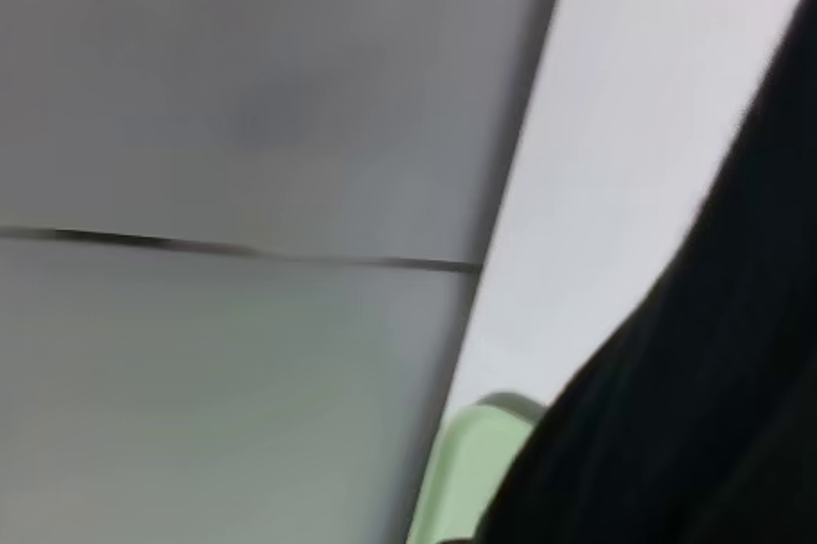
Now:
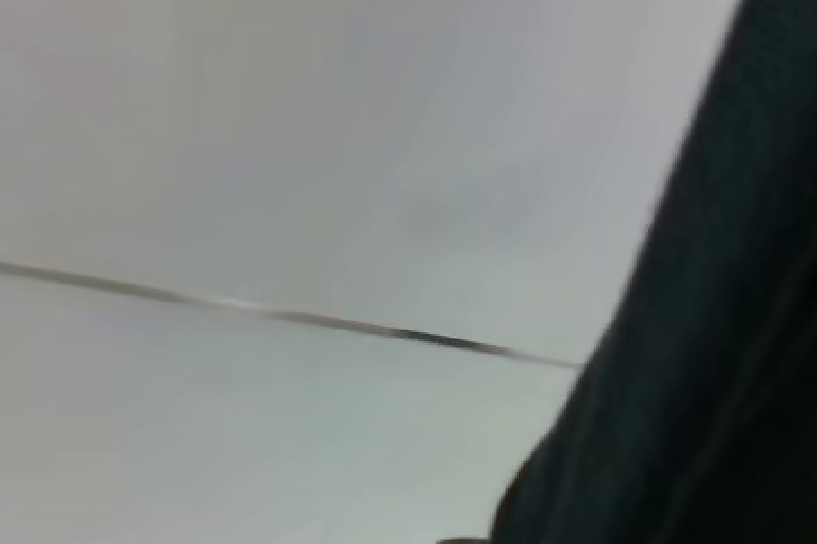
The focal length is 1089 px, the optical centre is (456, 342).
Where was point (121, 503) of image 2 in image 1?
out of view
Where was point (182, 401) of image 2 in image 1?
out of view
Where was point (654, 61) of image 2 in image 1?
out of view
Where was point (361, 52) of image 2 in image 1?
out of view
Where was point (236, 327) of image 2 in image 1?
out of view
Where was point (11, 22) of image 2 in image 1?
out of view
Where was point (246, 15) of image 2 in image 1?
out of view
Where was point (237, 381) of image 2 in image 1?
out of view
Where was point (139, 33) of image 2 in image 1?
out of view
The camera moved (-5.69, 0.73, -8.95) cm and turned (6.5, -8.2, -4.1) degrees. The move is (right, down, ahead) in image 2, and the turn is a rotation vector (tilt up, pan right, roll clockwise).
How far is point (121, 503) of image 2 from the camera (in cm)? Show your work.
In image 1: out of view, so can't triangulate
Depth by eye ≈ 52.7 cm
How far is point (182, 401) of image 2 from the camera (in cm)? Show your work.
In image 1: out of view, so can't triangulate
Depth by eye ≈ 54.0 cm
